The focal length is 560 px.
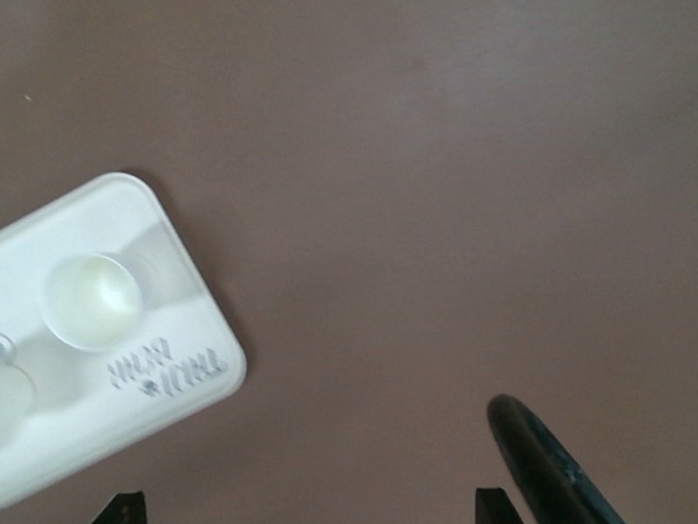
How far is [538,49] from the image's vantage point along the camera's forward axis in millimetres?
482

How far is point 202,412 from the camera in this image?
52.0cm

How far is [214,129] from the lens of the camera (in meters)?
0.488

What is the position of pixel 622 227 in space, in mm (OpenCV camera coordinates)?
(245, -31, 502)

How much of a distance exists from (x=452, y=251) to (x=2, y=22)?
0.429 metres

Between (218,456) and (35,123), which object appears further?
(218,456)

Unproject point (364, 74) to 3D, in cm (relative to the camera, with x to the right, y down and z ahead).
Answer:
(1.3, -15.9, 48.3)

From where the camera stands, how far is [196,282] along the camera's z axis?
500 mm

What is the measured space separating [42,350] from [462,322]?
0.389m

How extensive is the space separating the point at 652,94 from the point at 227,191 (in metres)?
0.378

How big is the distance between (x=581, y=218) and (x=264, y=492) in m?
0.393

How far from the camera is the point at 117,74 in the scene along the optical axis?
0.481 m

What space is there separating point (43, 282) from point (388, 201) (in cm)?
31.8

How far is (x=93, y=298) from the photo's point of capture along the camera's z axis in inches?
18.89

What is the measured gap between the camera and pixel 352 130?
49.0 centimetres

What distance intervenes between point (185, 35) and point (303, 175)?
0.152 meters

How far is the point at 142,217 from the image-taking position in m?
0.494

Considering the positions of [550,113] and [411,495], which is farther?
[411,495]

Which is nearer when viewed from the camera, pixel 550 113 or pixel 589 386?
pixel 550 113

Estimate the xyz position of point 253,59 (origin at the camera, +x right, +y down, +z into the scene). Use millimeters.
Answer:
(-81, -170, 481)

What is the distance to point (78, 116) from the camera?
19.09 inches
